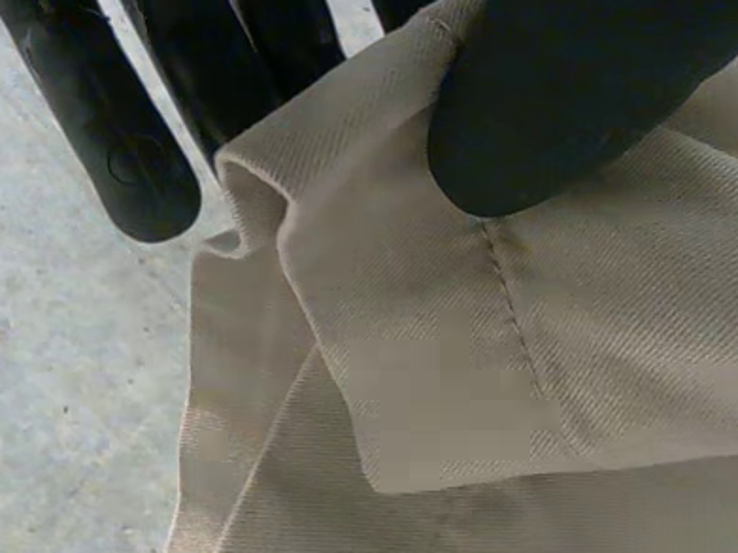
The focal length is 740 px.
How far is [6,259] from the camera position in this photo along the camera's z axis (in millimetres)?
621

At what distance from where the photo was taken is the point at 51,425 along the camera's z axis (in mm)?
612

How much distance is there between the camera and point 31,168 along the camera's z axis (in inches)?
25.16

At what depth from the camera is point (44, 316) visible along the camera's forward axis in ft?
2.046

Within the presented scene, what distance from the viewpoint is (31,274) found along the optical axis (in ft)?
2.052

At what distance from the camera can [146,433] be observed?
635 mm

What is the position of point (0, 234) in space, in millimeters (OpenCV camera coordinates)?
(-315, -36, 623)

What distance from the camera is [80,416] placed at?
0.620m

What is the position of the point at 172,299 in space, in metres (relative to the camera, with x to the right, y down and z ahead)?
(-0.176, 0.020, 0.662)

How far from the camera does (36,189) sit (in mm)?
638

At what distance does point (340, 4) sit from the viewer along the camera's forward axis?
2.521ft
